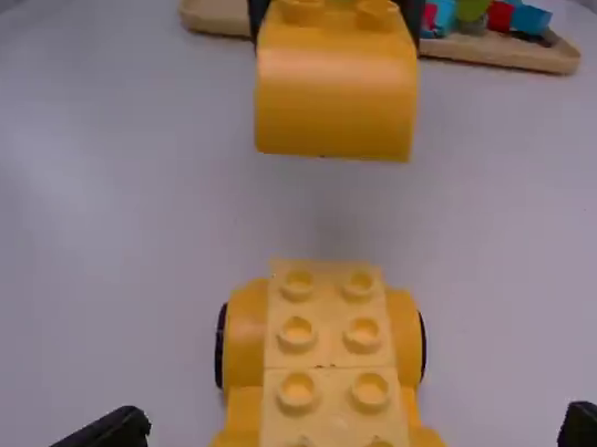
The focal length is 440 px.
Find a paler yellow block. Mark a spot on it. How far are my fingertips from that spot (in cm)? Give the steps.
Where the fingertips would meet: at (356, 429), depth ≈ 9.5 cm
Paler yellow block: at (336, 60), depth ≈ 8.9 cm
Ahead = object depth - fingertip depth = 8.9 - 9.5 = -0.6 cm
Right of the fingertips ≈ -0.4 cm
Down from the fingertips ≈ -7.8 cm
Straight-line distance = √(ahead² + right² + down²) = √((-0.6)² + (-0.4)² + (-7.8)²) = 7.8 cm
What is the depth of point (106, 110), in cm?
26.0
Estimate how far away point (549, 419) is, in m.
0.145
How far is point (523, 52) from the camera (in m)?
0.401
